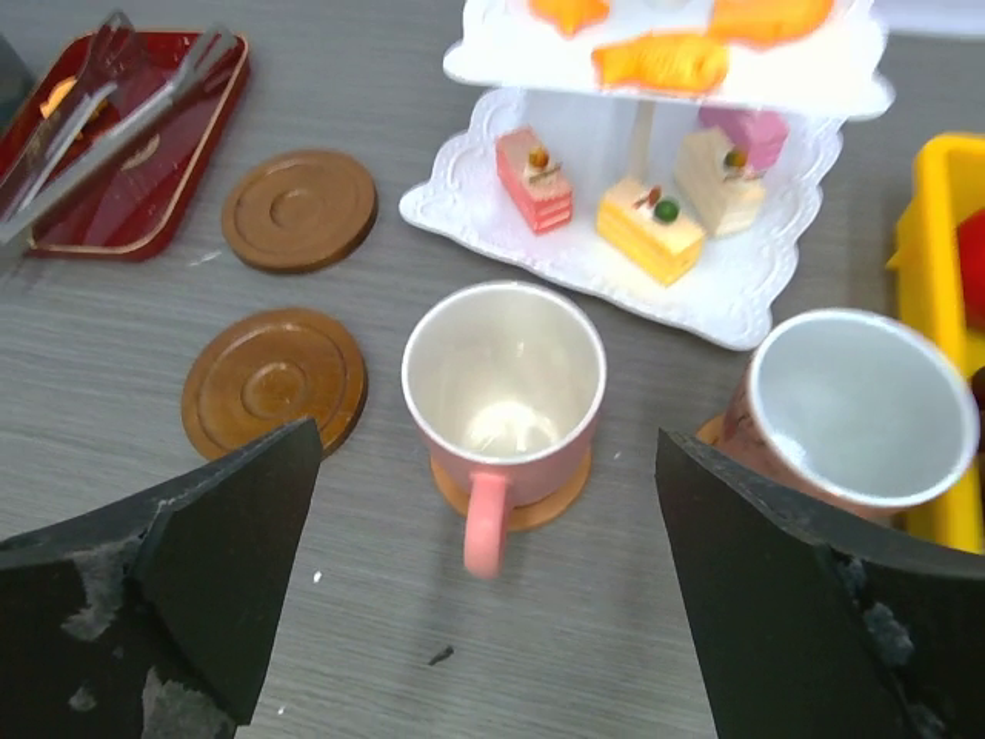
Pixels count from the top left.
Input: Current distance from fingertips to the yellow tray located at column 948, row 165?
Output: approximately 36.6 cm
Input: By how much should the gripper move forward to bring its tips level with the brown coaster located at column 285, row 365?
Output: approximately 15.3 cm
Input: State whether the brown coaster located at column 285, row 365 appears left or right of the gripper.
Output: left
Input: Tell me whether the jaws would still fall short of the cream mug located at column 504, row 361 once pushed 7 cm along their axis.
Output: yep
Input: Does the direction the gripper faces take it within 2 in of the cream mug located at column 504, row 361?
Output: nope
